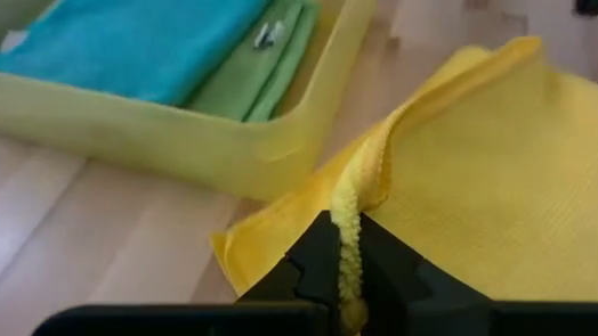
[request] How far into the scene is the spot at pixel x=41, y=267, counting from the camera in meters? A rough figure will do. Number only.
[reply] 0.17
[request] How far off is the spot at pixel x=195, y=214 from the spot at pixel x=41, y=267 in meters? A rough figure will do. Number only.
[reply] 0.07
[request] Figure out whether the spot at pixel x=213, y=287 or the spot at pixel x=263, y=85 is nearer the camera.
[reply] spot at pixel x=213, y=287
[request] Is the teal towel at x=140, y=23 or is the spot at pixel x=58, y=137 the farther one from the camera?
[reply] teal towel at x=140, y=23
